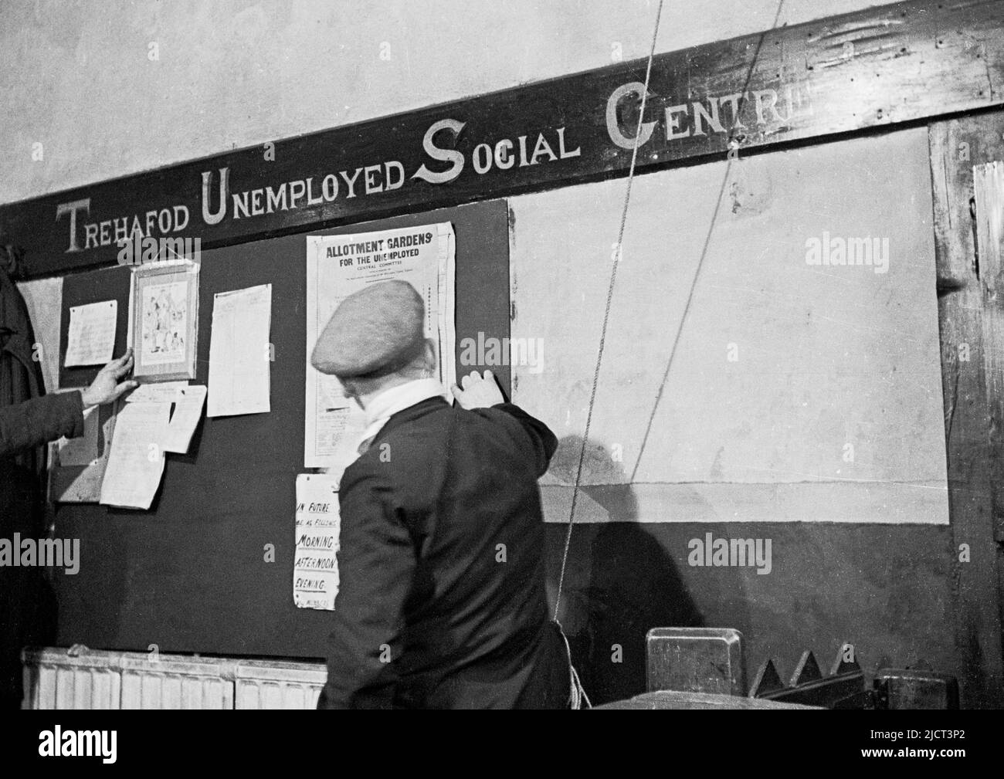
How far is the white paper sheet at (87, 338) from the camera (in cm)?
332.8
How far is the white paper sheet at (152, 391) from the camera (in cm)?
315.8
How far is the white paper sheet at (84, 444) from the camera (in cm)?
330.9
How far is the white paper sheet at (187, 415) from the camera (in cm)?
306.6
